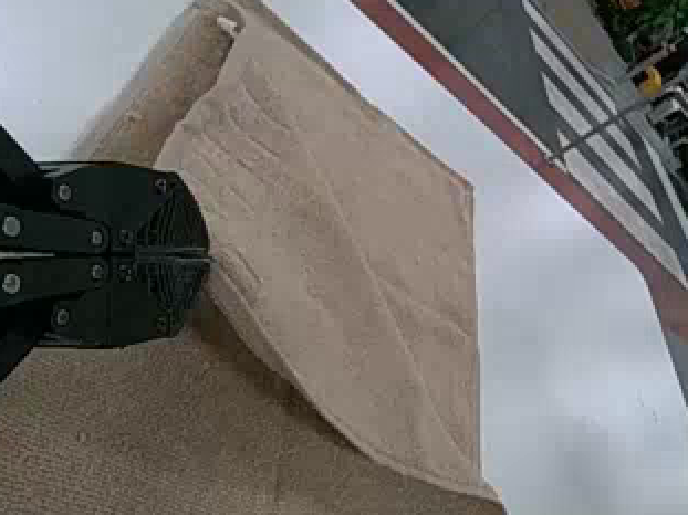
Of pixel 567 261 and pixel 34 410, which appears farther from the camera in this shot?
pixel 567 261

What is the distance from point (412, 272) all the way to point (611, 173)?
494.0cm

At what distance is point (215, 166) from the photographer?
301 millimetres

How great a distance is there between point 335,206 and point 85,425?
0.681ft

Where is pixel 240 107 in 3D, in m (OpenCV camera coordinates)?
(-0.072, -0.104, 0.335)

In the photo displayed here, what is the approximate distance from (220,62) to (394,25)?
274.1cm

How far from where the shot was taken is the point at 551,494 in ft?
1.331

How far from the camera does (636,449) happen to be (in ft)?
1.770

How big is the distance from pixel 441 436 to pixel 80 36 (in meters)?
0.342

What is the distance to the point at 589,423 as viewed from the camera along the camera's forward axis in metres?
0.500

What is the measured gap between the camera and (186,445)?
0.230 m

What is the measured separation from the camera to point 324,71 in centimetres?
44.6

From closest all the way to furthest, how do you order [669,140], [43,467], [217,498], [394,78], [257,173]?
[43,467], [217,498], [257,173], [394,78], [669,140]

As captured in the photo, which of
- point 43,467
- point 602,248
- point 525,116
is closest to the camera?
point 43,467

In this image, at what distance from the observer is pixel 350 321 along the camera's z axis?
31.3cm

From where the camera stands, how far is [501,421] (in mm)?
405

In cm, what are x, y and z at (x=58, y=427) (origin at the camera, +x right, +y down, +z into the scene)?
(-11.7, 7.0, 20.2)

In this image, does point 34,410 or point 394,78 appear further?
point 394,78

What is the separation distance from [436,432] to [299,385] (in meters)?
0.106

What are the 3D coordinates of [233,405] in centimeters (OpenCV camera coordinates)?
(-5.7, 7.7, 25.1)

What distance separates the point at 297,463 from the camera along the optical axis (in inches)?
10.25

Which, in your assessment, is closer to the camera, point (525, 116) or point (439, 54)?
point (439, 54)

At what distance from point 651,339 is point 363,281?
0.630 meters
